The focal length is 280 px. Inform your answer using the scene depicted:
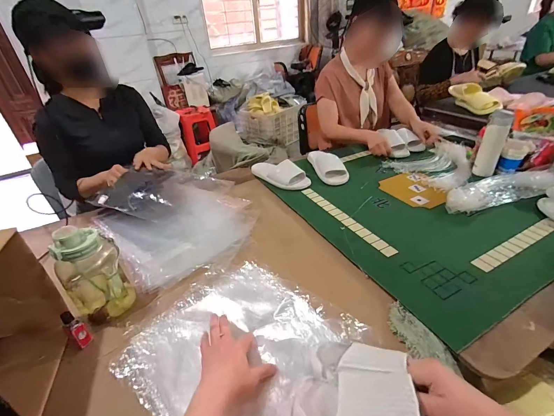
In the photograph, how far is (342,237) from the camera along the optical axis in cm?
77.5

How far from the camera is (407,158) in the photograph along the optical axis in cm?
117.7

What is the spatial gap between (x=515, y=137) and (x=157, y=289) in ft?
4.69

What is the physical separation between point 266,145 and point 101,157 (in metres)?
1.97

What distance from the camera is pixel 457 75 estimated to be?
1.70m

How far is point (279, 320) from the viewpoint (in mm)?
567

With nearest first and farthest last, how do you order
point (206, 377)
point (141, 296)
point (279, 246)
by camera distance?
point (206, 377)
point (141, 296)
point (279, 246)

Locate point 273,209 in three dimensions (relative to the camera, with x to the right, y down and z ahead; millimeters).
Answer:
(-11, 6, 918)

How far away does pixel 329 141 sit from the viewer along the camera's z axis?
1540 mm

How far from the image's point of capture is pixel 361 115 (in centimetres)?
139.7

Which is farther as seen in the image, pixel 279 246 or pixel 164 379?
pixel 279 246

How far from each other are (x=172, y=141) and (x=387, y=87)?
1804 millimetres

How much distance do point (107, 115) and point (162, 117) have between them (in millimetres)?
1409

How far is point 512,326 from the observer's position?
53.2 centimetres

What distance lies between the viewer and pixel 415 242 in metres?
0.75

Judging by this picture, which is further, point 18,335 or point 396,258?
point 396,258

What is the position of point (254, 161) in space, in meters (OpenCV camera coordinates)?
(-0.096, -0.199, 1.201)

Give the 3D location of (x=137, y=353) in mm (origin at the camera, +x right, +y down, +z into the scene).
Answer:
(-256, 267, 517)

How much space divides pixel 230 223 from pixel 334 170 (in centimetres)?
45.9

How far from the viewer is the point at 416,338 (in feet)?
1.72

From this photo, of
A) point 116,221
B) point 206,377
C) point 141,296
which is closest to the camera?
point 206,377

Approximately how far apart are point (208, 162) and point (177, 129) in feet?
3.70

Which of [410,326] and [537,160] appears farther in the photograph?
[537,160]
